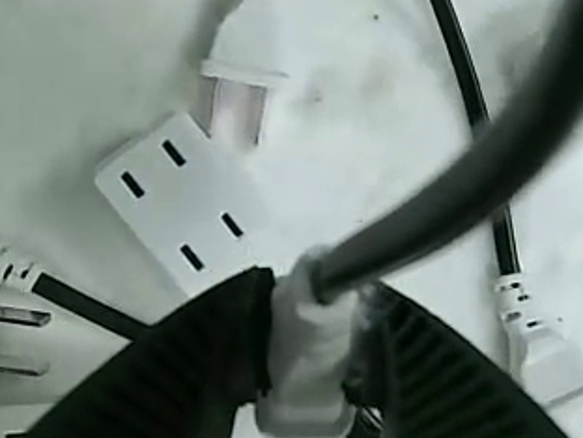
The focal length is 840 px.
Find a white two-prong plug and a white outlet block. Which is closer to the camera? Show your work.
White two-prong plug: at (305, 382), depth ≈ 12.5 cm
White outlet block: at (187, 203), depth ≈ 19.6 cm
Depths: 12.5 < 19.6
Closer to the camera: white two-prong plug
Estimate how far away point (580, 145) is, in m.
0.230
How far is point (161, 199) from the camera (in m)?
0.195
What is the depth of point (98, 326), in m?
0.207
